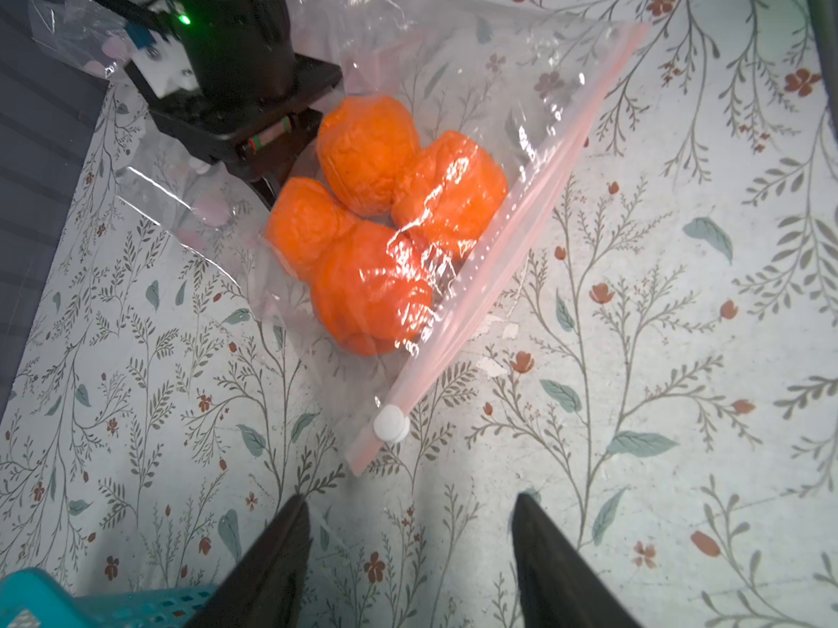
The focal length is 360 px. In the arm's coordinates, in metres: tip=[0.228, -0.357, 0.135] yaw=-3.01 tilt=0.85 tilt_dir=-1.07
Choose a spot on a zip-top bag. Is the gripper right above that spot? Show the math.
Zip-top bag: pixel (498, 130)
Where the gripper would land: (488, 470)
Gap right in the image ≈ 0.023 m
Gap up in the image ≈ 0.209 m
Image right, in the arm's axes = (cos(yaw), sin(yaw)) = (cos(-3.01), sin(-3.01)) = (-0.991, -0.131)
Image up, in the arm's axes = (-sin(yaw), cos(yaw)) = (0.131, -0.991)
Move = gap right * image right + gap up * image up = 0.023 * (-0.991, -0.131) + 0.209 * (0.131, -0.991) = (0.005, -0.210) m
Goal = tip + move = (0.228, -0.357) + (0.005, -0.210) = (0.233, -0.567) m
Distance to move = sqrt(0.005^2 + (-0.210)^2) = 0.210 m
Lined up (within 0.02 m)? 0.210 >= 0.02, so no
